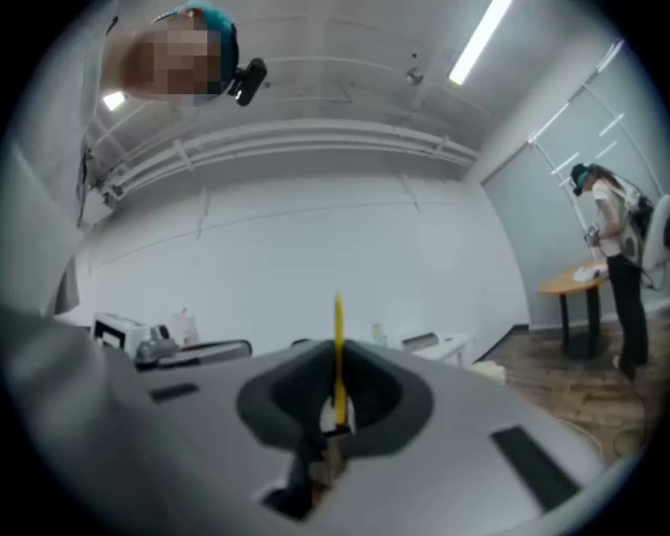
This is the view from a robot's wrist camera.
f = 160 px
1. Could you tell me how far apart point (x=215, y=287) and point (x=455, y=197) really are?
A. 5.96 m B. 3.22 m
B
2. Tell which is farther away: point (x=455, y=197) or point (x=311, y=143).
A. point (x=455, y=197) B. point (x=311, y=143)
A
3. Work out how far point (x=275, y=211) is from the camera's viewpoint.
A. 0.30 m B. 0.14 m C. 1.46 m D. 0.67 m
C
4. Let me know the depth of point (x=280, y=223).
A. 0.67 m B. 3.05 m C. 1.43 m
C
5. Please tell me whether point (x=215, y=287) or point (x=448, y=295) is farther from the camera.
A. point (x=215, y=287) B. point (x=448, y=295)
B
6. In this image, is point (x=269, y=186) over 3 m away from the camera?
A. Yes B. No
B
